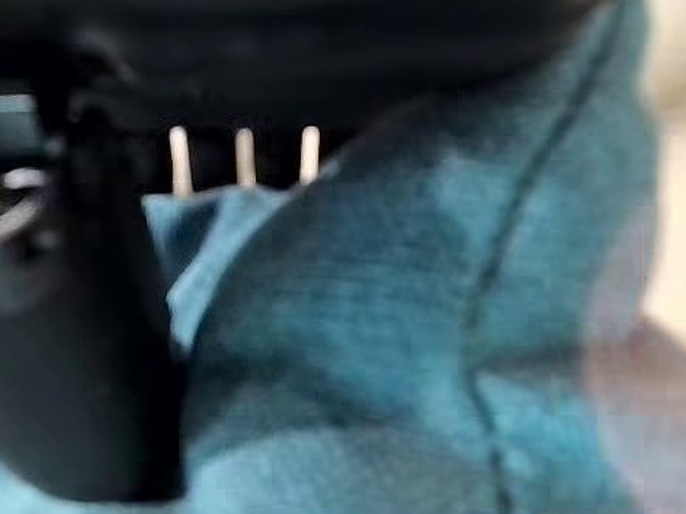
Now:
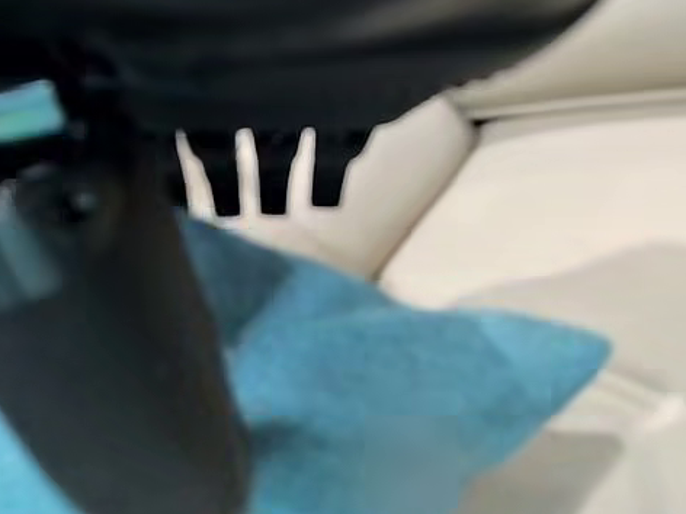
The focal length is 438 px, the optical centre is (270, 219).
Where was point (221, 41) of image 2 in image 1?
on the gripper
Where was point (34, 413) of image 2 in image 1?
on the gripper
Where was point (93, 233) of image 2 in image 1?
on the gripper
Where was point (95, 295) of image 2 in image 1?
on the gripper
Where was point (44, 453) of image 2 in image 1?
on the gripper
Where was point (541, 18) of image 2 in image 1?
on the gripper
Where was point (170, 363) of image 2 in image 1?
on the gripper
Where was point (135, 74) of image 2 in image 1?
on the gripper
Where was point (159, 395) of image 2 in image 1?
on the gripper
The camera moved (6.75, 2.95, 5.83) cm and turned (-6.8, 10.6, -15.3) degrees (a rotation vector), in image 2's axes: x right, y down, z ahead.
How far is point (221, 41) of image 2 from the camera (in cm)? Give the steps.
In image 1: it moves with the camera, so can't triangulate
Estimated depth ≈ 5.6 cm
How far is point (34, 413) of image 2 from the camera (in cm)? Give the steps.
In image 1: it moves with the camera, so can't triangulate
Estimated depth ≈ 7.0 cm
